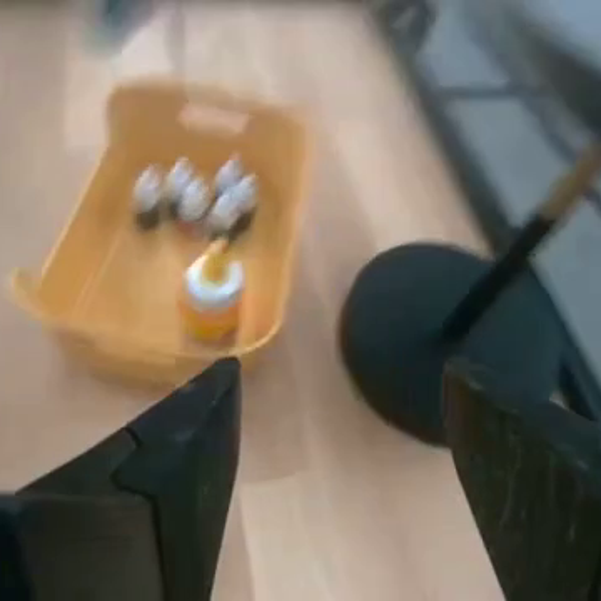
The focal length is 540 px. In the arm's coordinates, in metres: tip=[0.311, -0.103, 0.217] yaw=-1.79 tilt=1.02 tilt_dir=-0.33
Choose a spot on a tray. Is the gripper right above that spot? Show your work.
Tray: at (107, 267)
Going straight down, the gripper lands at: (223, 586)
Error right in the picture ≈ -0.096 m
Error up in the picture ≈ 0.195 m
Picture right, in the arm's axes = (cos(yaw), sin(yaw)) = (cos(-1.79), sin(-1.79)) = (-0.217, -0.976)
Picture up, in the arm's axes = (-sin(yaw), cos(yaw)) = (0.976, -0.217)
Move = error right × picture right + error up × picture up = -0.096 × (-0.217, -0.976) + 0.195 × (0.976, -0.217) = (0.211, 0.051) m
Target = tip + move = (0.311, -0.103) + (0.211, 0.051) = (0.522, -0.052) m
Length of the move = √(0.211² + 0.051²) = 0.217 m
Lined up (within 0.02 m)? 0.217 ≥ 0.02, so no
